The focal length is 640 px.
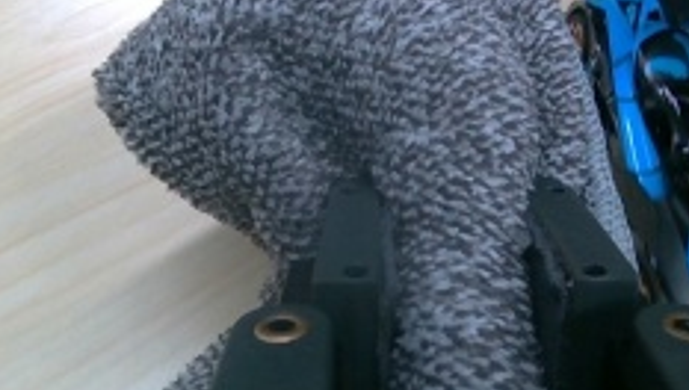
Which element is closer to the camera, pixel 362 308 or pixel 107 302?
pixel 362 308

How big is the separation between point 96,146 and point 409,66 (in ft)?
0.43

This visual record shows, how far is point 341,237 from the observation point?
7.6 cm

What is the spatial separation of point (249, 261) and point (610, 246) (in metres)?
0.12

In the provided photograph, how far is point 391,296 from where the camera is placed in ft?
0.25

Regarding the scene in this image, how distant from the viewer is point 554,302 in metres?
0.07

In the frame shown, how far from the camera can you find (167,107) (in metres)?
0.09

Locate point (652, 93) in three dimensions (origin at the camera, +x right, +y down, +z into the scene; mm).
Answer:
(89, -29, 179)

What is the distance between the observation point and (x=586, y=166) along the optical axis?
0.09m

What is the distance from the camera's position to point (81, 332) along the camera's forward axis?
0.16m

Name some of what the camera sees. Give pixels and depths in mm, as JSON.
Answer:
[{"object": "grey knitted cloth", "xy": [379, 84], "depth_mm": 85}]

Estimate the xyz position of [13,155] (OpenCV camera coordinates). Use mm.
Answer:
(-92, -11, 184)

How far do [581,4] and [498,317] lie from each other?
0.16 m

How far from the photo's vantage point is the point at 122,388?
15.4 centimetres

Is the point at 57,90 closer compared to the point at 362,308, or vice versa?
the point at 362,308

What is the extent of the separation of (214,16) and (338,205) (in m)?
0.03

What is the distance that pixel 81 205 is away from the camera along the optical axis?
0.582 ft
